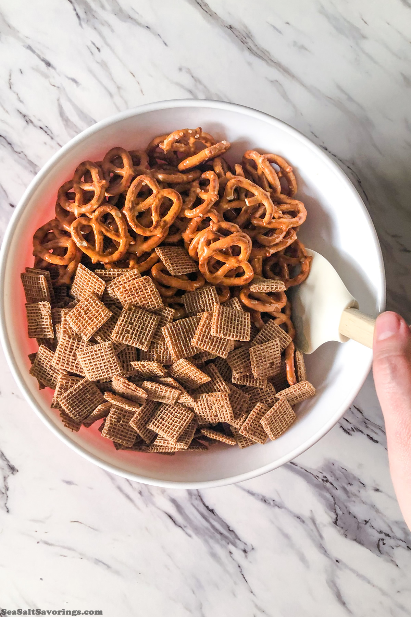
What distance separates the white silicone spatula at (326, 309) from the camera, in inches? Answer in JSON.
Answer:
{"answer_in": 14.5}
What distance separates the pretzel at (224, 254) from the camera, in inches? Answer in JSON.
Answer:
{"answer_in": 14.3}
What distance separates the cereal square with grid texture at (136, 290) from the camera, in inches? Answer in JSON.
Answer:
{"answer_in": 13.9}
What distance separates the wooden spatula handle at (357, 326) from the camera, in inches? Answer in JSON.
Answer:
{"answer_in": 13.6}
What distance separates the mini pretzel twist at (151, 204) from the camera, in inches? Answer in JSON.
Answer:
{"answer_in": 14.2}
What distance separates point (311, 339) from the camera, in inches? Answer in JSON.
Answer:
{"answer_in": 15.1}
